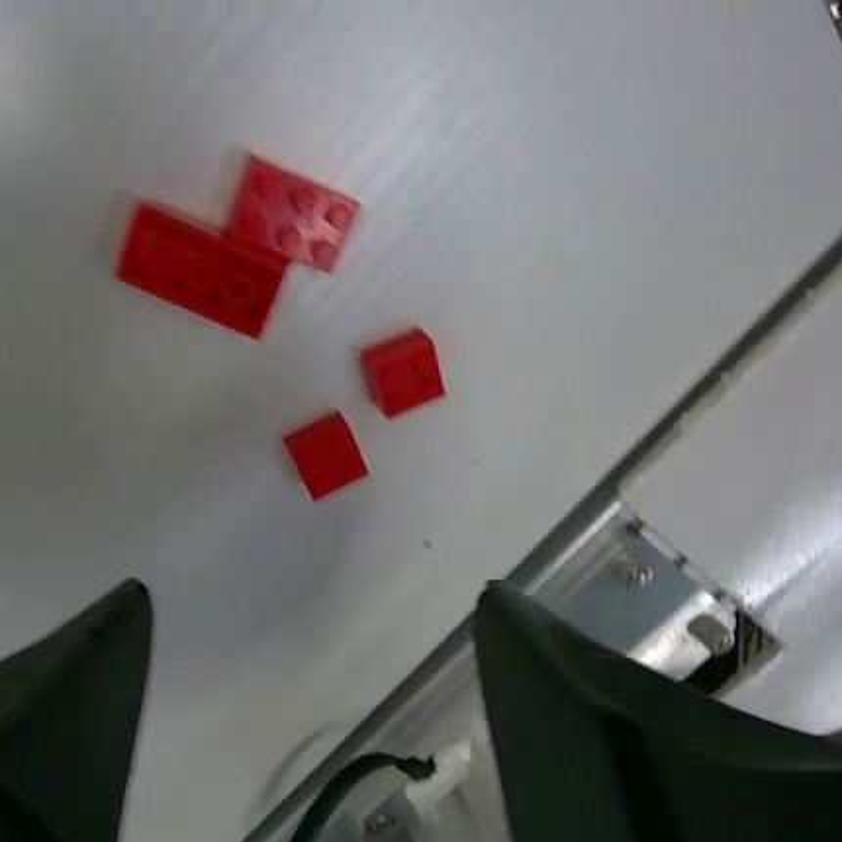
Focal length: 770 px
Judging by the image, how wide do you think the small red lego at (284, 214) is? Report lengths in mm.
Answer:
15 mm
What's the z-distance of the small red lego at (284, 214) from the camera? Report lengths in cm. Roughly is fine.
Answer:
15 cm
